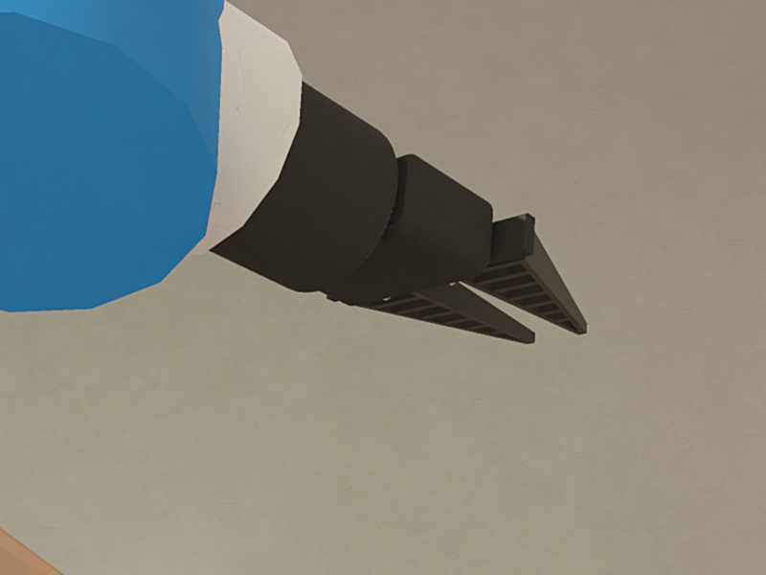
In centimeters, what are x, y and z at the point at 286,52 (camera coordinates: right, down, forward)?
(-3.1, -7.7, 39.7)

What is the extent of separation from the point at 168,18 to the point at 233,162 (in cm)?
5.8

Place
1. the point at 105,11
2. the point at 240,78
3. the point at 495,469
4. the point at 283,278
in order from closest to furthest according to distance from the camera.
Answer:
the point at 105,11 → the point at 240,78 → the point at 283,278 → the point at 495,469

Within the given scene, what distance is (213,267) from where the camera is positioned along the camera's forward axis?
2.14 metres

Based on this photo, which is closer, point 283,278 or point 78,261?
point 78,261

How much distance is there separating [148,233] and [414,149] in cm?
203.7

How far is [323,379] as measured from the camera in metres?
1.98

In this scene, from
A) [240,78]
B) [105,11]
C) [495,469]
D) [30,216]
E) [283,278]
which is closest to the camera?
[105,11]

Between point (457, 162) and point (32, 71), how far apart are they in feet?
6.76

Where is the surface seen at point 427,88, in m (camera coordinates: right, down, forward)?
(0.091, -0.406, 2.486)

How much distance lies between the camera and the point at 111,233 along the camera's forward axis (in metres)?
0.34

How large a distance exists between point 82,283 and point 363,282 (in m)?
0.14

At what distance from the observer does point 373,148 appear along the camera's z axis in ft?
1.40

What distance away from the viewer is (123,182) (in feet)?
1.08

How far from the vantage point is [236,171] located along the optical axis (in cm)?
37.4

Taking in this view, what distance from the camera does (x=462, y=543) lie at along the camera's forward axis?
1.78 meters

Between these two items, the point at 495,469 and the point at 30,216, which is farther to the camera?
the point at 495,469

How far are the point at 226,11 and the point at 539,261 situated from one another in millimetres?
165

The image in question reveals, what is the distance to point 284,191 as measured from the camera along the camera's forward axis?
0.40m

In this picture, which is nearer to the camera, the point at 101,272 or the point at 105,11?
the point at 105,11

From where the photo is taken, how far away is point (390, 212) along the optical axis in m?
0.43

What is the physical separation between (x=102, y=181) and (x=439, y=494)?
155.7 cm

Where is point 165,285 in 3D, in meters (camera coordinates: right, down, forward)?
(-0.378, -0.004, 2.113)
